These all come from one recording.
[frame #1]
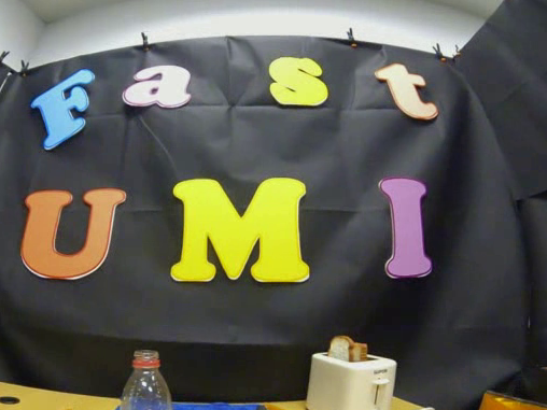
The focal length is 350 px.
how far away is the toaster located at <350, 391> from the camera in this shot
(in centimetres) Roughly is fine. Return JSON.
{"value_cm": 53}
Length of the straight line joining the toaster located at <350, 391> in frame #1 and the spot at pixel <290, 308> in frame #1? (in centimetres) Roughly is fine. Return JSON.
{"value_cm": 27}
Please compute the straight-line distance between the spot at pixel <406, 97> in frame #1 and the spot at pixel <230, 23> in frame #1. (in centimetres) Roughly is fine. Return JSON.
{"value_cm": 80}
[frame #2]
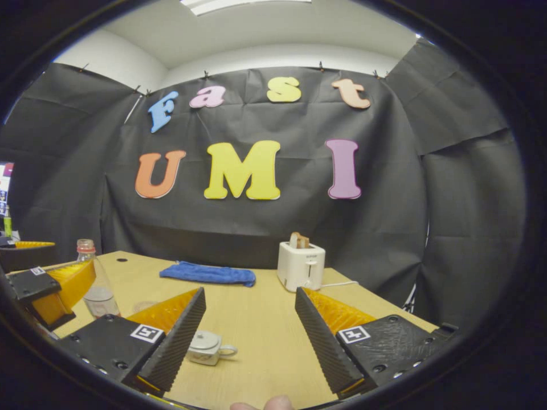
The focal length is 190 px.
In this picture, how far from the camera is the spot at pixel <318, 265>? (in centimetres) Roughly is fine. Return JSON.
{"value_cm": 54}
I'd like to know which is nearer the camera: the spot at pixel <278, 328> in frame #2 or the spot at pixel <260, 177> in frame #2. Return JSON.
{"value": "spot at pixel <278, 328> in frame #2"}
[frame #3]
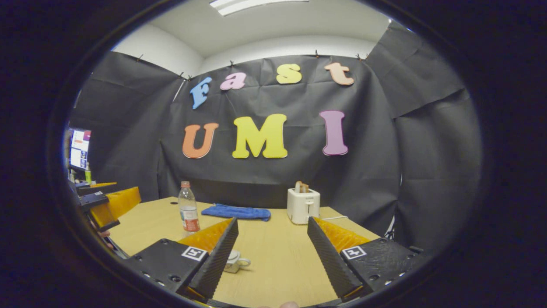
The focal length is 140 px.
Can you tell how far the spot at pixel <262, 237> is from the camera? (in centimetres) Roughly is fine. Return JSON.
{"value_cm": 43}
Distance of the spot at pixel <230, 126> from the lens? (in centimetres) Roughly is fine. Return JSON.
{"value_cm": 93}
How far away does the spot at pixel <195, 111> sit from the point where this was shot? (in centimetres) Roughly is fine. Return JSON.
{"value_cm": 104}
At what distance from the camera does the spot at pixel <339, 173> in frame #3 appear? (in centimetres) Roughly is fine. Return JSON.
{"value_cm": 75}
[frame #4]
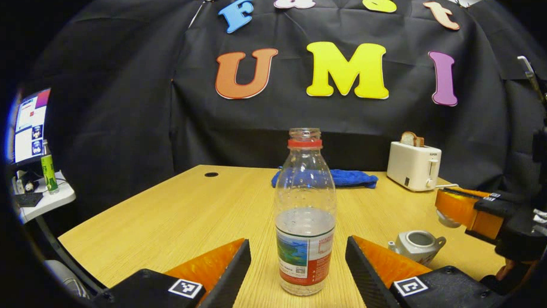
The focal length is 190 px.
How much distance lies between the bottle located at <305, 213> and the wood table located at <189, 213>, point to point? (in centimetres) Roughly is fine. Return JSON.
{"value_cm": 32}
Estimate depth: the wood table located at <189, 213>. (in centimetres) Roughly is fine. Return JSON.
{"value_cm": 37}
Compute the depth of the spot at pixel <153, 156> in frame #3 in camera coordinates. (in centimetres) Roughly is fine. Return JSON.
{"value_cm": 90}
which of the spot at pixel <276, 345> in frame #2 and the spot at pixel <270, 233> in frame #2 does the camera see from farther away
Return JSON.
{"value": "spot at pixel <270, 233> in frame #2"}
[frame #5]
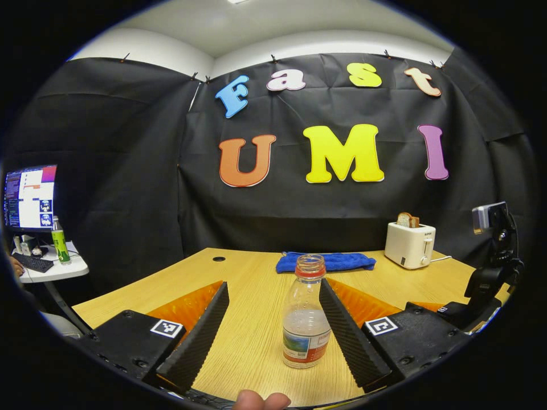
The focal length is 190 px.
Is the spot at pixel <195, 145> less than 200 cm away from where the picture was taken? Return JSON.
{"value": true}
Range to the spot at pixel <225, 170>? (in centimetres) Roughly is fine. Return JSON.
{"value_cm": 82}
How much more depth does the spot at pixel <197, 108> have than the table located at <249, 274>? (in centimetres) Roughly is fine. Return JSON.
{"value_cm": 37}
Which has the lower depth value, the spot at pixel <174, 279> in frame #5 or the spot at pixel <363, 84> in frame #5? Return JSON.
{"value": "spot at pixel <174, 279> in frame #5"}
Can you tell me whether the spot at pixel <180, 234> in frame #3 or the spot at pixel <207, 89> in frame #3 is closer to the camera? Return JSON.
{"value": "spot at pixel <180, 234> in frame #3"}
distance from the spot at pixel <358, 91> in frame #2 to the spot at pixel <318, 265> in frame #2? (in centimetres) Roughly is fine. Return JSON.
{"value_cm": 114}
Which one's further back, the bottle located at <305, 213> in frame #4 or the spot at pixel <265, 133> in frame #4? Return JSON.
{"value": "spot at pixel <265, 133> in frame #4"}
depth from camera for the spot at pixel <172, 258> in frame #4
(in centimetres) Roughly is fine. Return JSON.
{"value_cm": 22}
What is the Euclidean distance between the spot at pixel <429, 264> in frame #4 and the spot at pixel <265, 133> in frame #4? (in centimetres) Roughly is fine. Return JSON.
{"value_cm": 69}
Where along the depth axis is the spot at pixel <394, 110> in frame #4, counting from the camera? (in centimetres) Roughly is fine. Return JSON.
{"value_cm": 61}
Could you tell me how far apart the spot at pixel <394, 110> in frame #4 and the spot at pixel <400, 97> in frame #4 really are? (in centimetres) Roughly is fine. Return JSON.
{"value_cm": 7}
